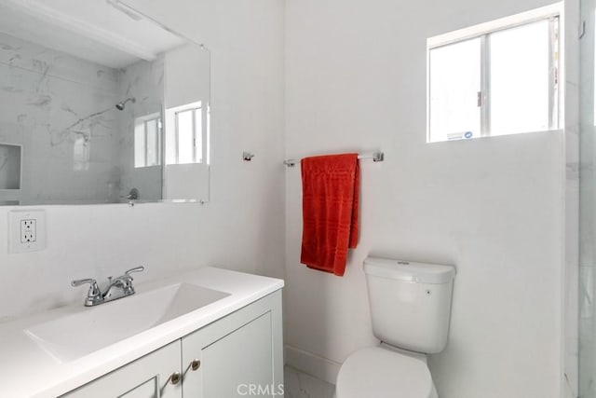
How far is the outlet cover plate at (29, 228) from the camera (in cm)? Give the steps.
Endpoints: (27, 209), (27, 252)
Physical size ~ 12.2 cm
Size in pixels = 252 - 209 = 43 px
Focal length ~ 280 px
Distance from the camera = focal length * physical size / size in pixels = 280 * 12.2 / 43 = 79.4 cm
